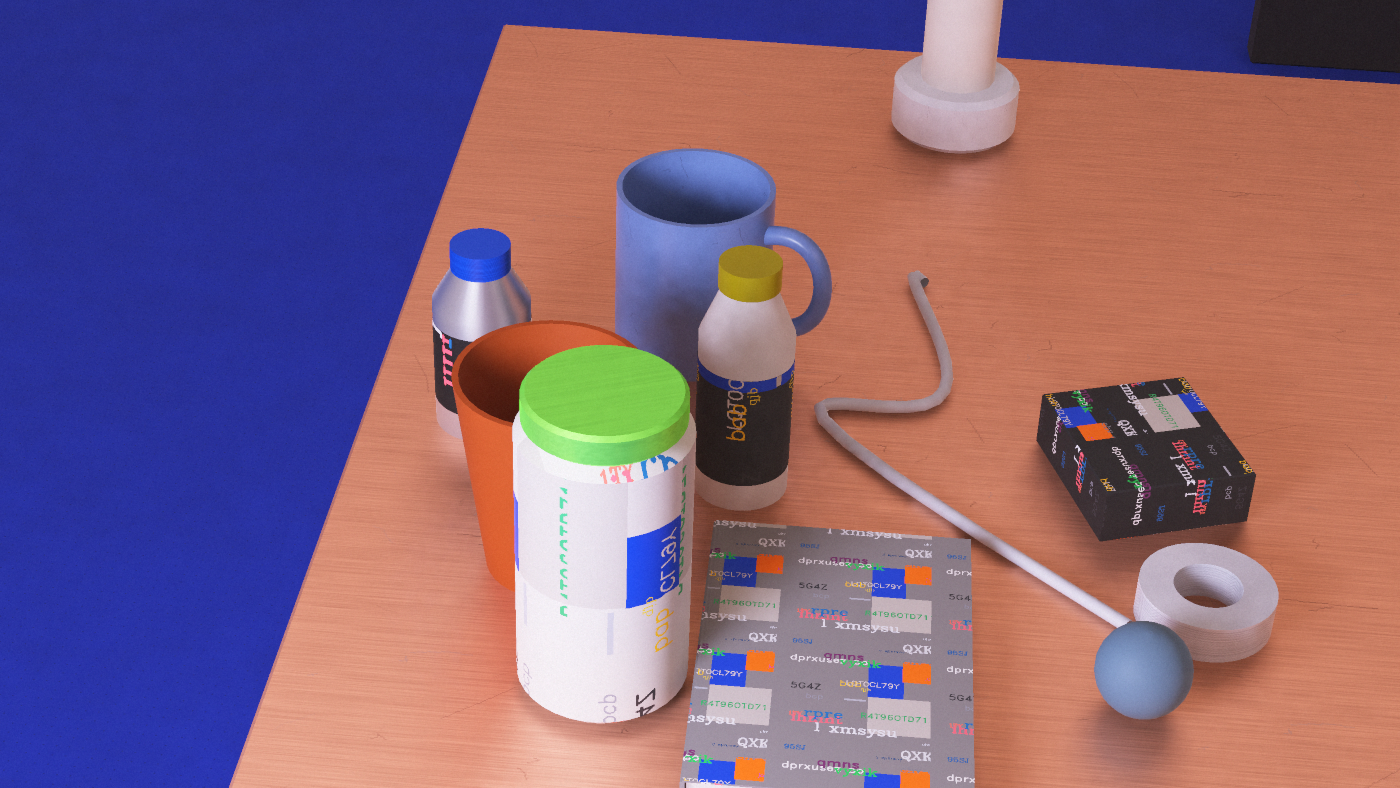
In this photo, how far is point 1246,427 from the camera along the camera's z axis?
1.230 m

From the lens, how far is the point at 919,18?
3251 millimetres

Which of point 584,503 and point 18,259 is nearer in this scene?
point 584,503

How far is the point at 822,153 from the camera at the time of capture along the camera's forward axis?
4.786ft

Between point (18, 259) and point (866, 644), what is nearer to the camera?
point (866, 644)

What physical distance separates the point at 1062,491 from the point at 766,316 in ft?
0.612

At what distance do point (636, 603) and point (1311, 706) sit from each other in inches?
12.16

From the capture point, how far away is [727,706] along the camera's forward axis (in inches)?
39.97

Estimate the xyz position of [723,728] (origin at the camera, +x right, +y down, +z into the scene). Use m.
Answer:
(0.010, 0.141, 1.004)

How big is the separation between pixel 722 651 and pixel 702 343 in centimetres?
15.6

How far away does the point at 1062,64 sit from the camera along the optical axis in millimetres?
1569

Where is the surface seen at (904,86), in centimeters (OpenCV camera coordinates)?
(12.6, -18.9, 146.3)

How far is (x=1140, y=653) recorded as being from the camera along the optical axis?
1.018 m

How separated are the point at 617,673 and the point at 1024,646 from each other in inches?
7.76

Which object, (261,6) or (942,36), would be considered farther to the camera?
(261,6)

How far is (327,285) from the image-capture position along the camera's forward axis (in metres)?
2.640

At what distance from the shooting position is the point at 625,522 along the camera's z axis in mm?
961

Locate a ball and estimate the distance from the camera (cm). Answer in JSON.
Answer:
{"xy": [1143, 670], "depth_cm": 101.6}
